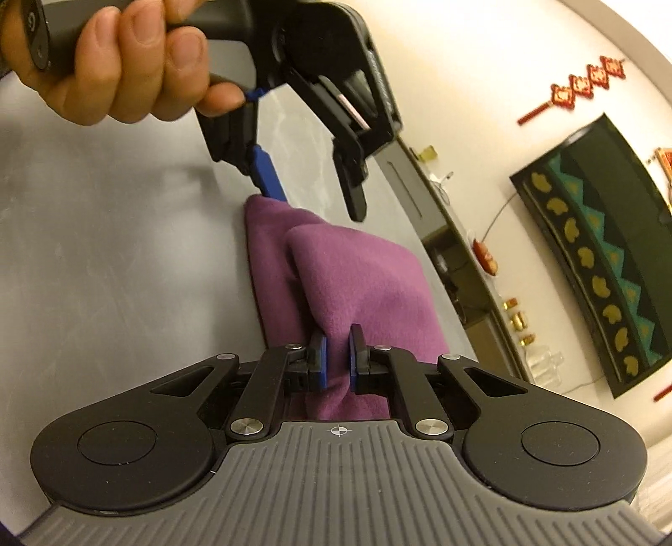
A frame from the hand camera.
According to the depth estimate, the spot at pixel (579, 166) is 1.36 m from the camera.
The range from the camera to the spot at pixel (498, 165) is 1.73 m.
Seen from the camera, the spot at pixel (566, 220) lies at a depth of 1.42 m.
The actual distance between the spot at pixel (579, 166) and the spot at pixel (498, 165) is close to 0.54 m.
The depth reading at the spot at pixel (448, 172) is 1.92 m.
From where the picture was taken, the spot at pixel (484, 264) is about 1.70 m away.
